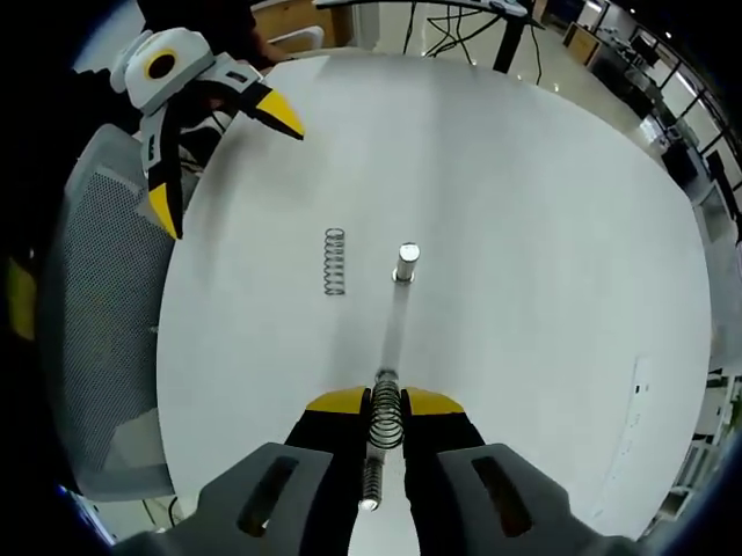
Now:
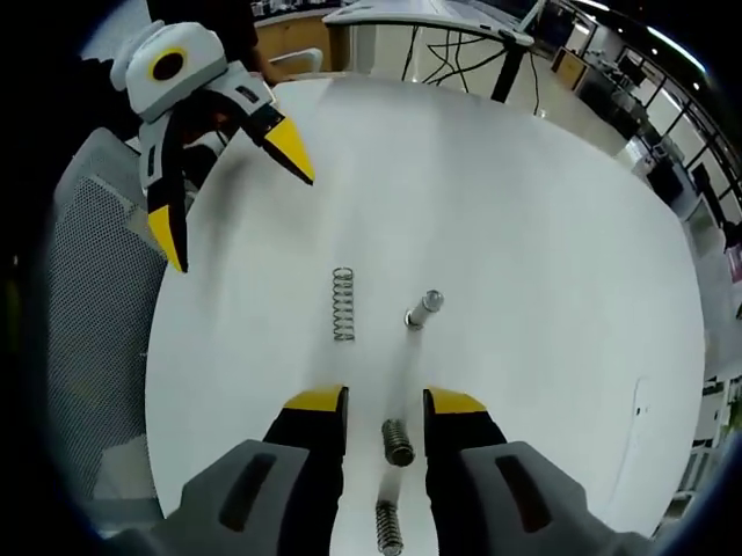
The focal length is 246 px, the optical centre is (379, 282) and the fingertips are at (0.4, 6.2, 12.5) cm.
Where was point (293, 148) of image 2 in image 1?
[284, 112]
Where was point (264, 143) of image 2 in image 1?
[257, 112]
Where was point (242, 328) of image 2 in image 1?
[242, 287]
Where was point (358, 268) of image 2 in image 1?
[349, 227]
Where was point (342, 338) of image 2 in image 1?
[332, 293]
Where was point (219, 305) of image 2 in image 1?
[221, 268]
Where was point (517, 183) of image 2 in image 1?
[513, 151]
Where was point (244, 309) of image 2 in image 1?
[243, 270]
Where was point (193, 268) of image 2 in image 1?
[193, 236]
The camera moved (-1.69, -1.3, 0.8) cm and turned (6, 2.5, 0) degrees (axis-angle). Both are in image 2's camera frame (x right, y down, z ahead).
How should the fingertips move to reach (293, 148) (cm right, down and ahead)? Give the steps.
Match in image 1: (284, 112)
Lens distortion: too large to triangulate
Depth: about 13.4 cm
Right of the camera: about -5.5 cm
Down from the camera: about -8.6 cm
Offset = (right, down, depth) - fingertips = (-5.5, -8.6, 13.4) - (0.4, 6.2, 12.5) = (-5.9, -14.8, 0.9) cm
Between the fingers? no
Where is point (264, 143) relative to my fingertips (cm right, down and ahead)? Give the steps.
Match in image 1: (257, 112)
Lens distortion: too large to triangulate
Depth: about 13.1 cm
Right of the camera: about -7.6 cm
Down from the camera: about -9.3 cm
Offset = (right, down, depth) - fingertips = (-7.6, -9.3, 13.1) - (0.4, 6.2, 12.5) = (-8.0, -15.5, 0.6) cm
Between the fingers? no
